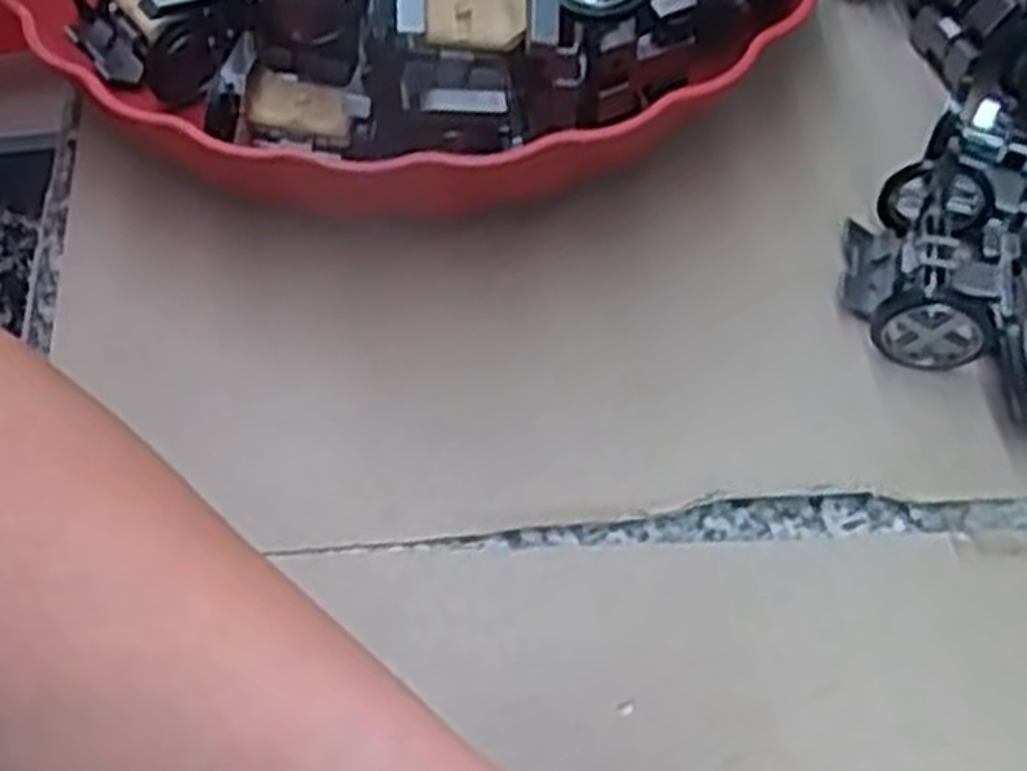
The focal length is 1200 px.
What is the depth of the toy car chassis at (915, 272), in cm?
31.1
